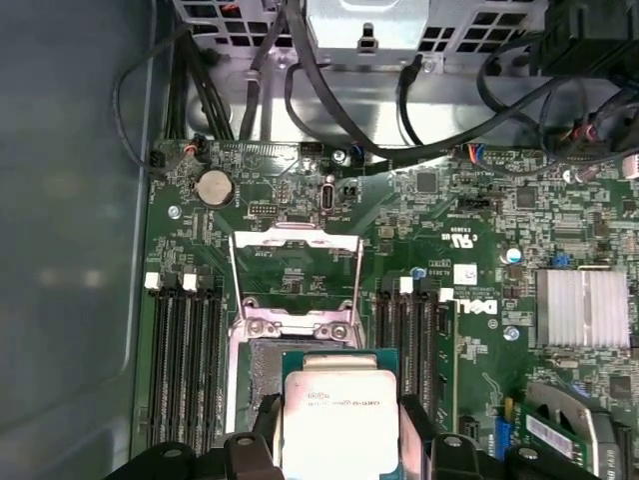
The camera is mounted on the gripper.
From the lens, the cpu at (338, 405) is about 14.9 cm away.
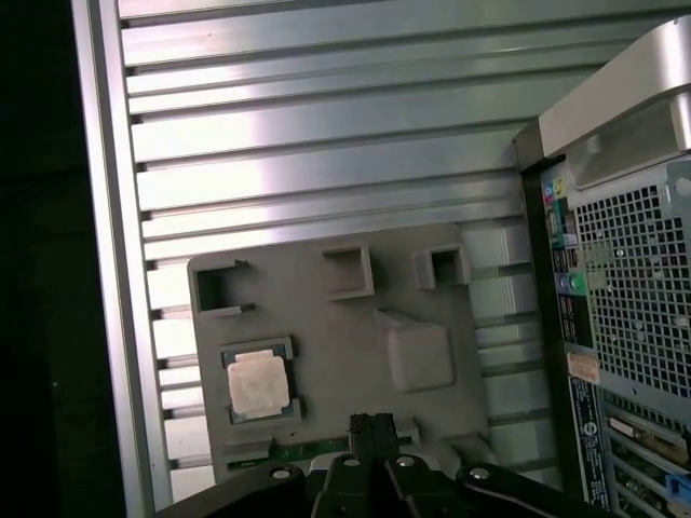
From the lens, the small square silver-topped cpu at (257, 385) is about 31.7 cm away.
